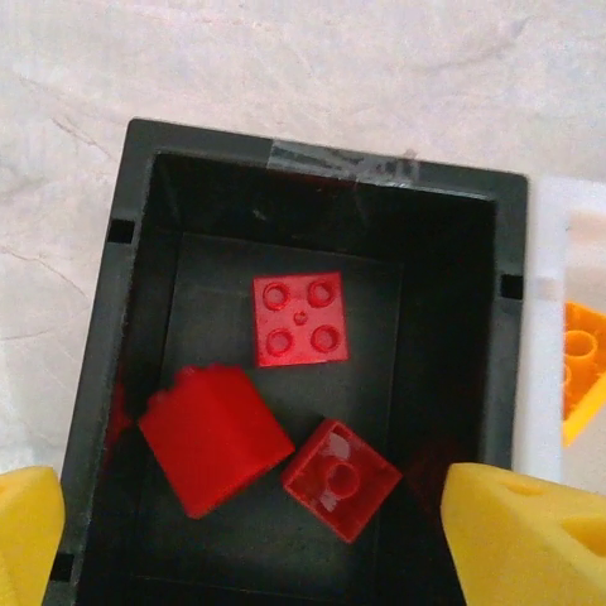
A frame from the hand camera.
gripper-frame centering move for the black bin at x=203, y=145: Left 13 mm; up 51 mm
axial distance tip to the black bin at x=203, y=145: 81 mm
